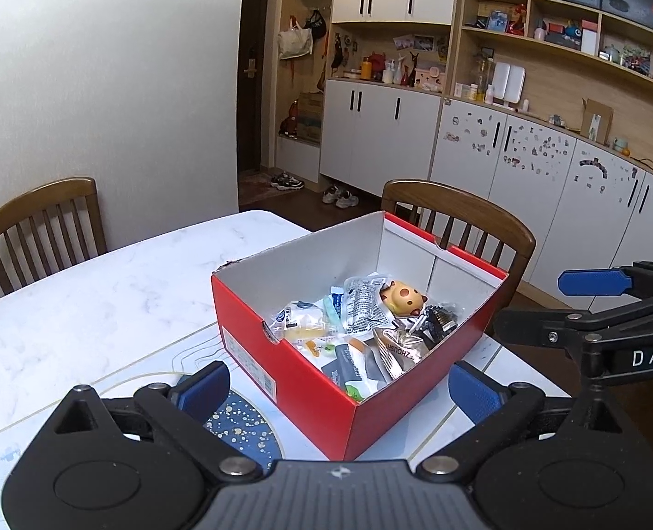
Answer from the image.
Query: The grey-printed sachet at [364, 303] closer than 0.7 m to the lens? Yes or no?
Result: Yes
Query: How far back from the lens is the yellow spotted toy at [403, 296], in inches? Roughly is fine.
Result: 17 in, roughly.
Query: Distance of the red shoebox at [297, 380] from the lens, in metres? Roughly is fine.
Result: Close to 0.27 m.
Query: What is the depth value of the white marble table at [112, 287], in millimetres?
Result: Its depth is about 483 mm.
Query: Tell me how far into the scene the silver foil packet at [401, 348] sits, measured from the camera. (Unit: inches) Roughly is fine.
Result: Looks like 14 in.
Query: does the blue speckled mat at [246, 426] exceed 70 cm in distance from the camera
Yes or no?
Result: No
